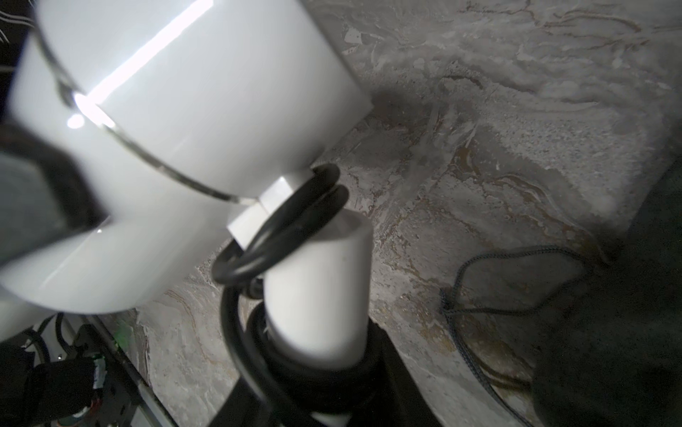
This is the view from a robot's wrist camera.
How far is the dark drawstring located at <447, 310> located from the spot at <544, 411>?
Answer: 6.8 cm
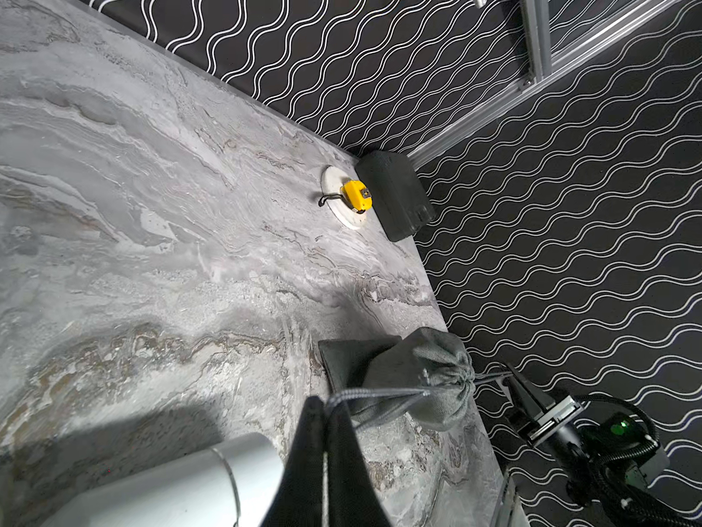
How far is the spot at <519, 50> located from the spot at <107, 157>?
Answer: 74.4 cm
